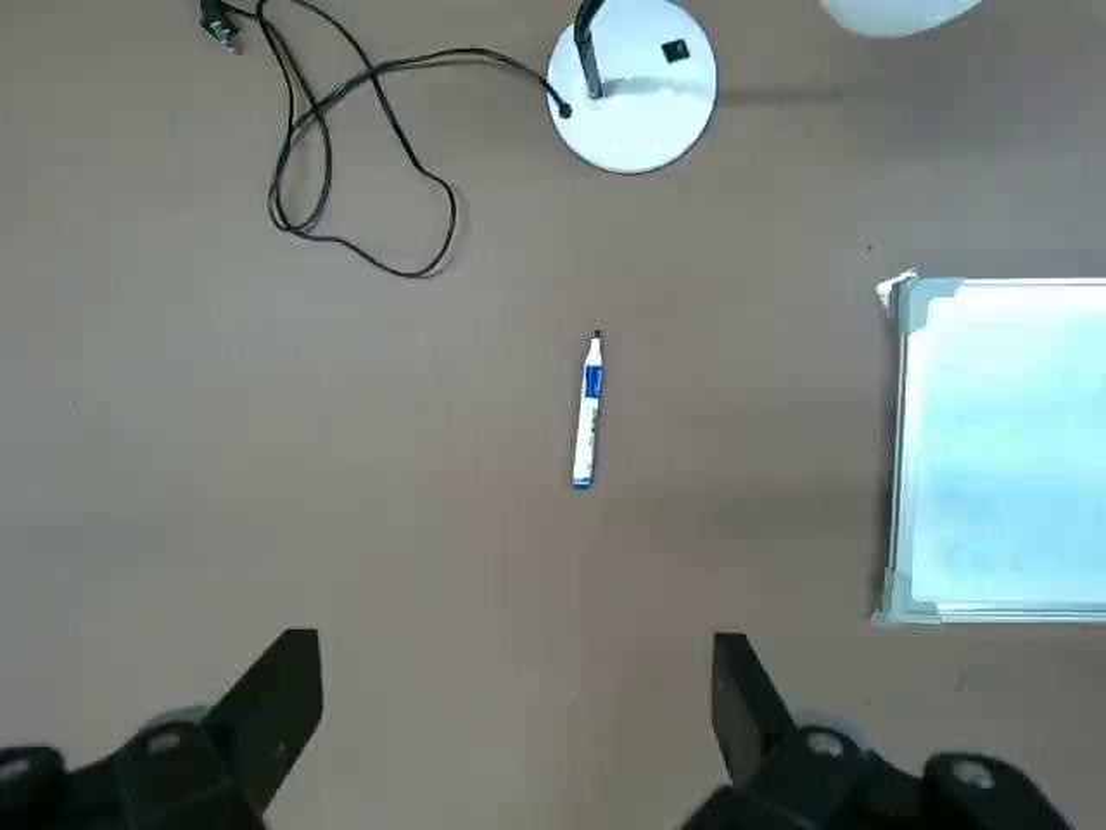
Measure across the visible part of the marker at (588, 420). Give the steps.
Real size ≈ 13.7 cm
Edges: (582, 489), (596, 330)
Size in the image = sqrt((596 - 582)^2 + (489 - 330)^2) = 160 px
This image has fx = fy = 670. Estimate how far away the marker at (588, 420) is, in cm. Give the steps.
Distance = focal length * real size / size in the image = 670 * 13.7 / 160 = 57.4 cm
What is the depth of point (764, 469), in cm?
58.6
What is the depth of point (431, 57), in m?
0.566
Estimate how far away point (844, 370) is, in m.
0.575
